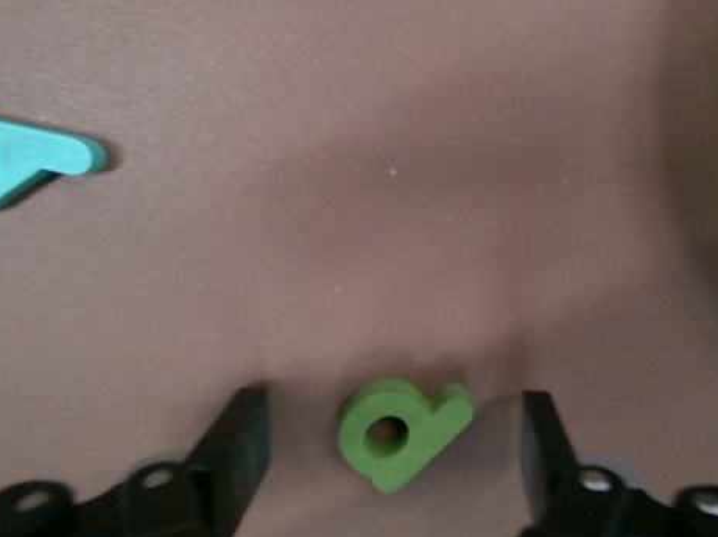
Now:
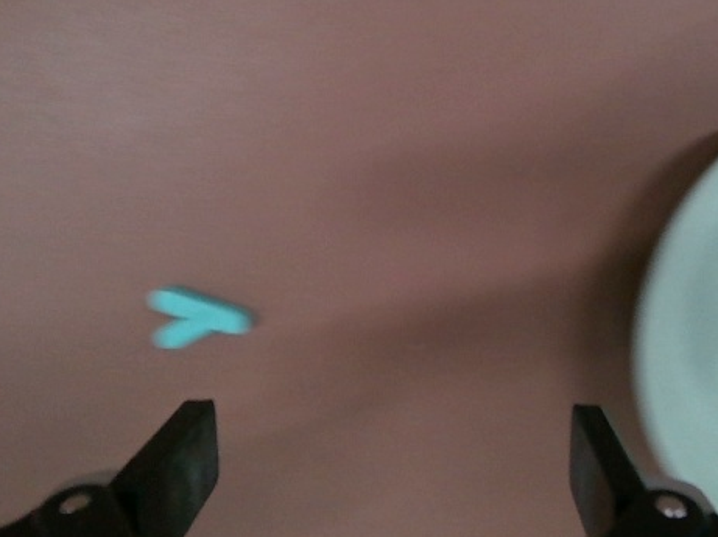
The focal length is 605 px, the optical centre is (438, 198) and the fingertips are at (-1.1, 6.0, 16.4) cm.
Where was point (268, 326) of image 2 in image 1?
[138, 165]
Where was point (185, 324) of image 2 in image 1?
out of view
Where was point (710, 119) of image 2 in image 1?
out of view
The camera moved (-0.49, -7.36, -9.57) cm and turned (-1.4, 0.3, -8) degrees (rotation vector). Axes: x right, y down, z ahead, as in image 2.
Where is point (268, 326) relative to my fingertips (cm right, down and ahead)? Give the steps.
Same point in image 1: (138, 165)
Lens distortion: small
Corrected for the turn = (138, 165) rotated by (1.4, -0.3, 8) degrees = (142, 108)
Disparity in y = 108 − 326 = -218 px
Pixels from centre = 108 − 198 = -90 px
Depth = (focal length × move down − pixels from centre × move ahead) ÷ disparity = (605 × (-7.36) − (-90) × (-9.57)) ÷ (-218) = (-4452.8 − 861.3) ÷ (-218) = -5314.1 ÷ (-218) = 24.4 cm
Right of the camera = (x − centre x) × depth ÷ focal length = (268 − 438) × 24.4 ÷ 605 = -6.9 cm
Down from the camera = (y − centre y) × depth ÷ focal length = (326 − 198) × 24.4 ÷ 605 = 5.2 cm
From the fingertips = (right, down, depth) − fingertips = (-6.9, 5.2, 24.4) − (-1.1, 6.0, 16.4) = (-5.8, -0.8, 8.0) cm
Between the fingers? no
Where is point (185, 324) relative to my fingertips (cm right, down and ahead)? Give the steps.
Same point in image 1: out of view, so can't triangulate
Estimated depth ≈ 23.1 cm
Right of the camera = (x − centre x) × depth ÷ focal length = (185 − 438) × 23.1 ÷ 605 = -9.7 cm
Down from the camera = (y − centre y) × depth ÷ focal length = (324 − 198) × 23.1 ÷ 605 = 4.8 cm
From the fingertips = (right, down, depth) − fingertips = (-9.7, 4.8, 23.1) − (-1.1, 6.0, 16.4) = (-8.6, -1.2, 6.7) cm
Between the fingers? no
